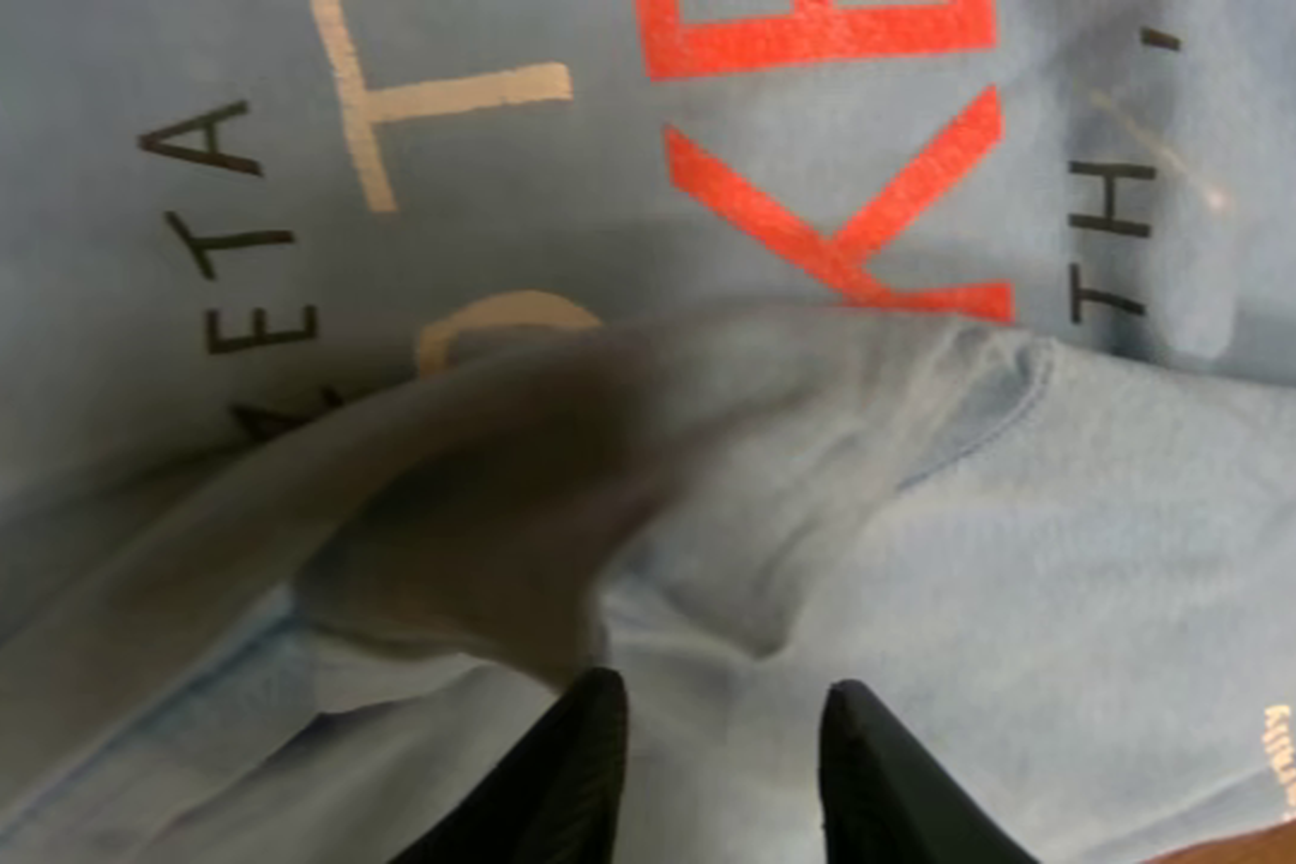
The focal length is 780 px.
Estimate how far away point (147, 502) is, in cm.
11.4
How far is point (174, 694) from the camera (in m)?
0.113
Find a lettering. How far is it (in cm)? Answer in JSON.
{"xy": [682, 39], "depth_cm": 11.7}
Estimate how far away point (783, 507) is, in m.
0.129
